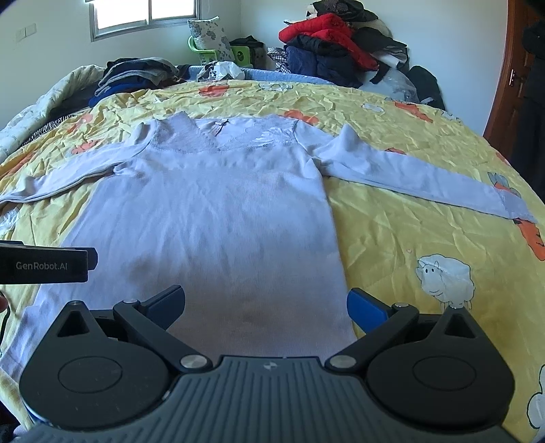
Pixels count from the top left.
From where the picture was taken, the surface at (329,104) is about fifty-seven centimetres away.
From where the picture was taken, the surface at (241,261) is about twenty-two centimetres away.
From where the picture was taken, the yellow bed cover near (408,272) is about twenty-one centimetres away.
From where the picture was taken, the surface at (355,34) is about one hundred twenty-eight centimetres away.
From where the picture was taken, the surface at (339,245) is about twenty-three centimetres away.
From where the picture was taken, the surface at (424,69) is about one hundred forty-four centimetres away.
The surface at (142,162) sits thirty-three centimetres from the camera.
